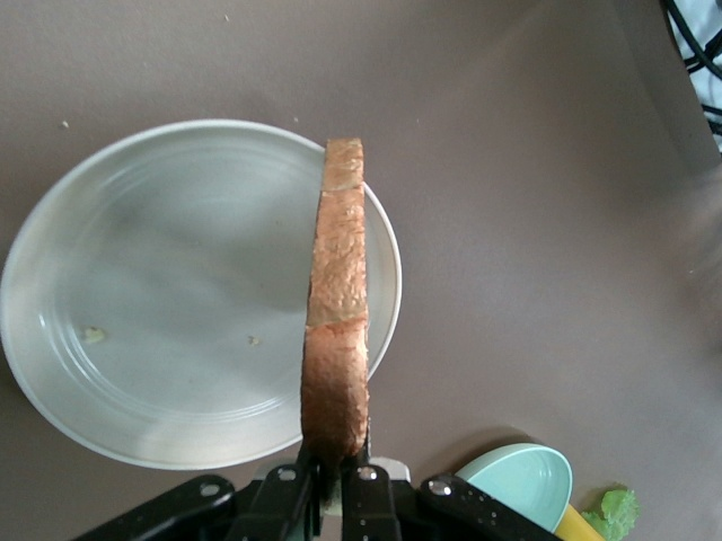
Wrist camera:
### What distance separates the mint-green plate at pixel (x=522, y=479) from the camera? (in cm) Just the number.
45.9

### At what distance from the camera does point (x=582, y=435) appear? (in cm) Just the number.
48.8

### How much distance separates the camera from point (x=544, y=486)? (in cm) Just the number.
47.2

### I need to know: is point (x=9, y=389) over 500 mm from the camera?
no

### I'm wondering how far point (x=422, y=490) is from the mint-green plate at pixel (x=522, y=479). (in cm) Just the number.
41.5

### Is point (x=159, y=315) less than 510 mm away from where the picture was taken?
yes

